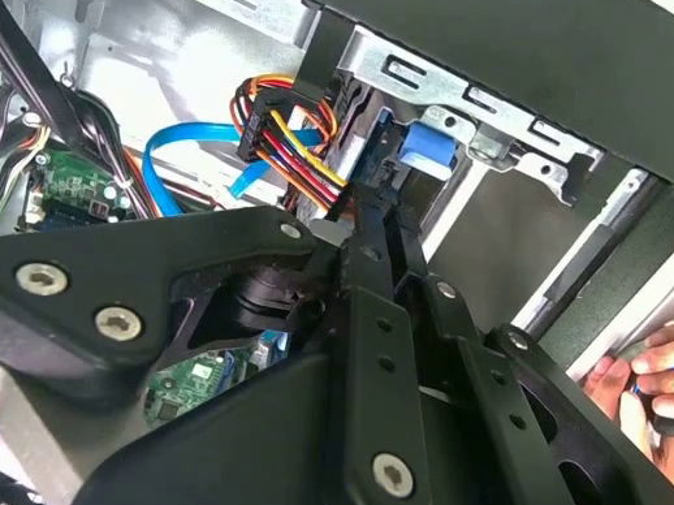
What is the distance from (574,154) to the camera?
157 millimetres

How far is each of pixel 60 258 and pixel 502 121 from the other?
11.9 cm

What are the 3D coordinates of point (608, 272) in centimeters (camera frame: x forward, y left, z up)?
(16.5, -8.8, -0.7)

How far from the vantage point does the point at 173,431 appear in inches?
2.54

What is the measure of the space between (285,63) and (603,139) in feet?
0.658

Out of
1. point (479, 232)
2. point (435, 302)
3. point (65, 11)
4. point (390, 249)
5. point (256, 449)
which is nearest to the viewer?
point (256, 449)

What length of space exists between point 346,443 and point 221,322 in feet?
0.177

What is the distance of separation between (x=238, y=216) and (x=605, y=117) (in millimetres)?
105

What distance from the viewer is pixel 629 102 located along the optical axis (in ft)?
0.456

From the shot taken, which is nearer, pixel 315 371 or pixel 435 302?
pixel 315 371

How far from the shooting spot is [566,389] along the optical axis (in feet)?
0.353

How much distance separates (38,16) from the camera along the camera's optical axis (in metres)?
0.229

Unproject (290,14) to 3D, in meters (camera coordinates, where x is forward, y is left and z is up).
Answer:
(0.130, 0.012, 0.060)

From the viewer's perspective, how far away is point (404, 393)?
0.253 feet

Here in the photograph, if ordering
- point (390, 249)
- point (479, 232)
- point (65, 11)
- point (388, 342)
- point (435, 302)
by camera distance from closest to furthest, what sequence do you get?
point (388, 342) < point (435, 302) < point (390, 249) < point (65, 11) < point (479, 232)

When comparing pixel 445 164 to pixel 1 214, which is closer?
pixel 445 164

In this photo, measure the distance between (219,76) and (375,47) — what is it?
19.0 cm

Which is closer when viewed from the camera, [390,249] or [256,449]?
[256,449]

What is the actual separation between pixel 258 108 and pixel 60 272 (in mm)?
105

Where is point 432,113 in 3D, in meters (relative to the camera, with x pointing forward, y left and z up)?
(0.153, -0.028, 0.041)

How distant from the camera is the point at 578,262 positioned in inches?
6.68

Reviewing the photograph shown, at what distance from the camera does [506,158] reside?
0.542 ft

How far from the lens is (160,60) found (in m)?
0.295
